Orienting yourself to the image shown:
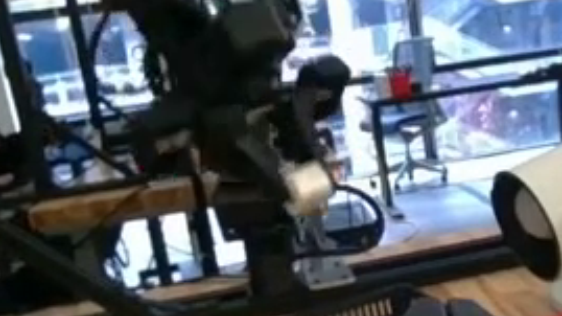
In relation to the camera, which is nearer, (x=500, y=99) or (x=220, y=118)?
(x=220, y=118)

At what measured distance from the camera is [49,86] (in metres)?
3.81

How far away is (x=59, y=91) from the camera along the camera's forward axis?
3.81 metres

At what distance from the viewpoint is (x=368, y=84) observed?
13.448ft

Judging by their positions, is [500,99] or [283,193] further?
[500,99]

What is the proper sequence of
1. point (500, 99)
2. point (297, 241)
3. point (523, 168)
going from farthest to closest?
point (500, 99) → point (297, 241) → point (523, 168)

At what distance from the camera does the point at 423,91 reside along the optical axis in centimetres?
411.8

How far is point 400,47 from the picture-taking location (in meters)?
4.13

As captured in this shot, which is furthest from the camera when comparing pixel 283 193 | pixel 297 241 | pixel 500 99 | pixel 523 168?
pixel 500 99

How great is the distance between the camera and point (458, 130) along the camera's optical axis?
14.088 ft

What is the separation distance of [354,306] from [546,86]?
4114 millimetres

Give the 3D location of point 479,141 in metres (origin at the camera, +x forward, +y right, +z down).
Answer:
(4.305, 1.290, -0.114)

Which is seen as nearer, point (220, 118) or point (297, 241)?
point (220, 118)

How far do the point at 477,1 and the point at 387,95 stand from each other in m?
0.89

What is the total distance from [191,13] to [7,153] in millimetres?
1755

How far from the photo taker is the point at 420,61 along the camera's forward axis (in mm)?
4088

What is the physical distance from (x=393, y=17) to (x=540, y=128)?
1.20 m

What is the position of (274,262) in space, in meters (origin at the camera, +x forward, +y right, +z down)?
(0.719, -0.005, 0.110)

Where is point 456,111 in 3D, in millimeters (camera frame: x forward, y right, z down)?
(4289, 1129, -298)

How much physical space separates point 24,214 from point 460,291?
1296 mm

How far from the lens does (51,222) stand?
1.69 m

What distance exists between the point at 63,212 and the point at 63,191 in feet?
0.47

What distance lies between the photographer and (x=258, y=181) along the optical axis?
1.710 feet
